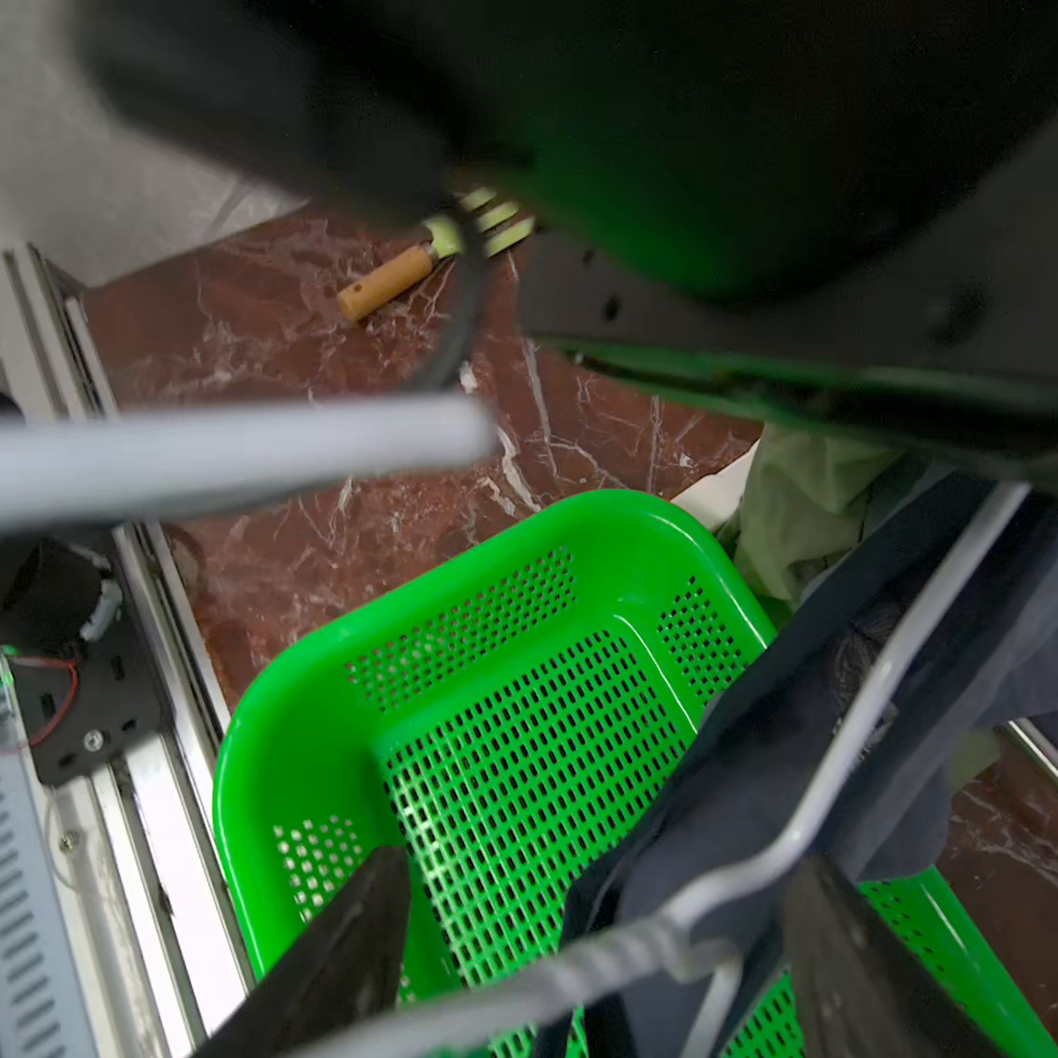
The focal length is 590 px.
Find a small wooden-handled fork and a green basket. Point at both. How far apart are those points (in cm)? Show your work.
Small wooden-handled fork: at (407, 270), depth ≈ 48.2 cm
Green basket: at (478, 725), depth ≈ 36.5 cm
Difference across the image ≈ 31.9 cm
Depth difference = 48.2 − 36.5 = 11.7 cm
Straight-line distance = √(difference across the image² + depth difference²) = √(31.9² + 11.7²) = 34.0 cm
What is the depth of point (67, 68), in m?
0.43
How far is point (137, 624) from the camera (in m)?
0.38
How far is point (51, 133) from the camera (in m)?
0.45
